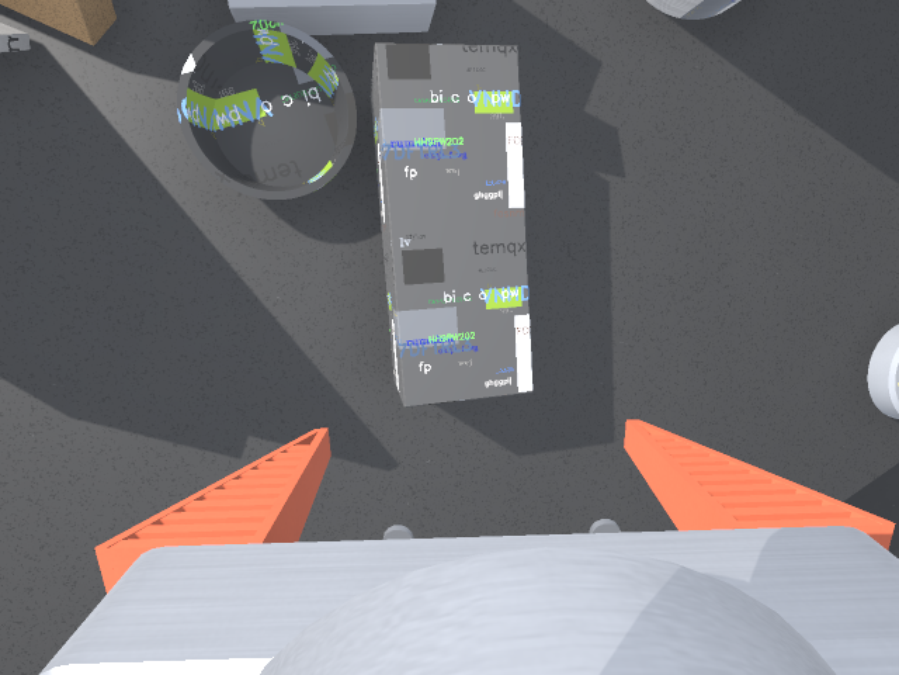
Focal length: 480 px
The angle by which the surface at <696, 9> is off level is 88°.
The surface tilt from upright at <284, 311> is 90°.
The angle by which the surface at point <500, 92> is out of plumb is 90°.
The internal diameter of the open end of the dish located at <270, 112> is 9 cm.
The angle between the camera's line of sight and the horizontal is 77°.
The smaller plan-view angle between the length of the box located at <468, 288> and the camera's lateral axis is 86°.
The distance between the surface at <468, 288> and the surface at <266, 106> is 17 cm.
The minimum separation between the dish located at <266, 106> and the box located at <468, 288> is 1 cm.
